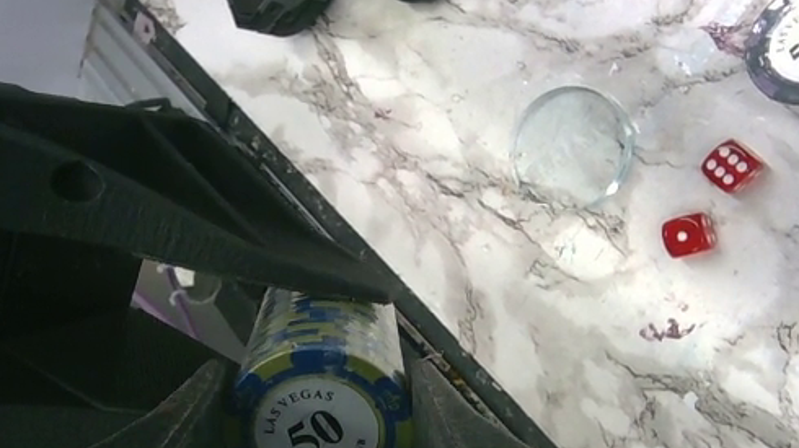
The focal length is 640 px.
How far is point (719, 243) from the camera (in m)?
0.288
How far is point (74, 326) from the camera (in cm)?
17.7
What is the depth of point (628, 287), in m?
0.319
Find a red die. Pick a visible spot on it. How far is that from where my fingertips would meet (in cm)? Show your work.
Where the fingertips would meet: at (325, 375), depth ≈ 14.9 cm
Red die: at (731, 165), depth ≈ 26.9 cm
Ahead = object depth − fingertip depth = 26.9 − 14.9 = 12.0 cm
Right of the fingertips ≈ 16.8 cm
Down from the fingertips ≈ -7.3 cm
Total distance = √(ahead² + right² + down²) = √(12.0² + 16.8² + (-7.3)²) = 21.9 cm
